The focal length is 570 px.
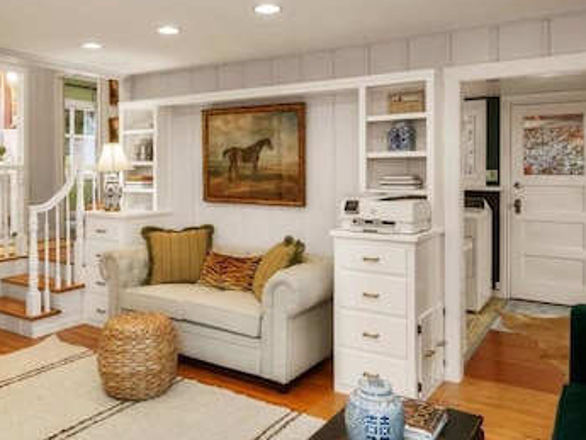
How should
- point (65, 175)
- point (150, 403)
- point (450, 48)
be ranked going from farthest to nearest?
point (65, 175) → point (450, 48) → point (150, 403)

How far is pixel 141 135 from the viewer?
195 inches

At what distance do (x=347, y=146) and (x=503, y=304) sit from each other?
9.11ft

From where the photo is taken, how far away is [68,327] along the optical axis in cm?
458

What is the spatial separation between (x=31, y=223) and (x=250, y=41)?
89.7 inches

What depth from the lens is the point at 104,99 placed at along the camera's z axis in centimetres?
696

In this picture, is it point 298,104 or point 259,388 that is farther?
point 298,104

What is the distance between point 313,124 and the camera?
14.0 ft

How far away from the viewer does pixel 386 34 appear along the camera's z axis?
3.75 metres

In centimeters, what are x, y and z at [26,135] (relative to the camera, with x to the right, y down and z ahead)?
(-311, -99, 640)

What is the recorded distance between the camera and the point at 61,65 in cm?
441

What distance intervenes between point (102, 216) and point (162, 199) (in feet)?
1.81

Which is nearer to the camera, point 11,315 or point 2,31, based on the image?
point 2,31

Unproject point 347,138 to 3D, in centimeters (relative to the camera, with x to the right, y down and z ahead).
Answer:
(37, -58, 415)

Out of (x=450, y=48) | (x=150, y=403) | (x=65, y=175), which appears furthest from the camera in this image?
(x=65, y=175)

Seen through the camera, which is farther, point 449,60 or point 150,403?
point 449,60

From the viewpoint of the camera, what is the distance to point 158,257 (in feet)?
13.8

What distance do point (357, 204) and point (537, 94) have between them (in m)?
3.30

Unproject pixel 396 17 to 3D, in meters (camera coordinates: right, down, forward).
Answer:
(0.57, -1.14, 3.37)

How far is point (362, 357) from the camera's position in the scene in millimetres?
3420

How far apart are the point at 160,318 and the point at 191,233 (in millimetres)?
1192

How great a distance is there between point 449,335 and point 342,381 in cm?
79

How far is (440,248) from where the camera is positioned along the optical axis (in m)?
3.75
